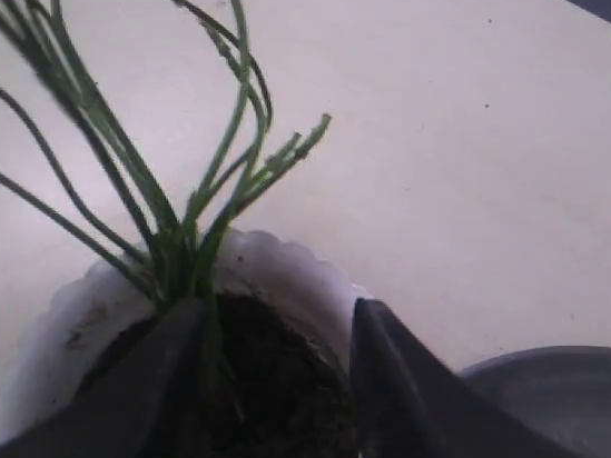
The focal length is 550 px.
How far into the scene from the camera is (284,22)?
38.2 centimetres

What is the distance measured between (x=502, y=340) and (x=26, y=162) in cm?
27.0

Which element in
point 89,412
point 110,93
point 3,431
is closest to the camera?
point 89,412

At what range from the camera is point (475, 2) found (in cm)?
39.8

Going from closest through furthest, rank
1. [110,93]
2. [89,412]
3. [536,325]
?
[89,412] → [536,325] → [110,93]

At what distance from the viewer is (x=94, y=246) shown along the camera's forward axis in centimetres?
27.8

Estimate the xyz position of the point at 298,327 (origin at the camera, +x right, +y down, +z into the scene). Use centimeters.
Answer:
(-0.2, 3.3, 18.8)

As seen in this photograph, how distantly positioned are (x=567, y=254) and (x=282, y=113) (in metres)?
0.175

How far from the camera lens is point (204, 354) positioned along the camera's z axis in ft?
0.368

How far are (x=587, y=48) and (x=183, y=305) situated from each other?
36.6cm

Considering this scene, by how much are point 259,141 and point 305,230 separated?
6.4cm

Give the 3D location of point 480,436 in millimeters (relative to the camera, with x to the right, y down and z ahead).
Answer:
(22, 26, 72)

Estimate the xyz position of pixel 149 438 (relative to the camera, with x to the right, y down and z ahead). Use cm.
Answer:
(-2.0, 2.7, 7.3)

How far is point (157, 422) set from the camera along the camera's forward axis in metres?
0.077

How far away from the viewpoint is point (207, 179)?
29.8 centimetres

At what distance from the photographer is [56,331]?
16.9 cm

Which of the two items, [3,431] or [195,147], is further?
[195,147]

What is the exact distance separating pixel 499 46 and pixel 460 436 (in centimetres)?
35.5

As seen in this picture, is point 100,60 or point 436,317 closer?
point 436,317

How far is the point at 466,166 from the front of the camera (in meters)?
0.316

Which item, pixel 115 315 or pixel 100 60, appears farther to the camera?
pixel 100 60

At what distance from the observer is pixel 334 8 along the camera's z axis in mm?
392

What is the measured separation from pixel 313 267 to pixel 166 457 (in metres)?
0.098
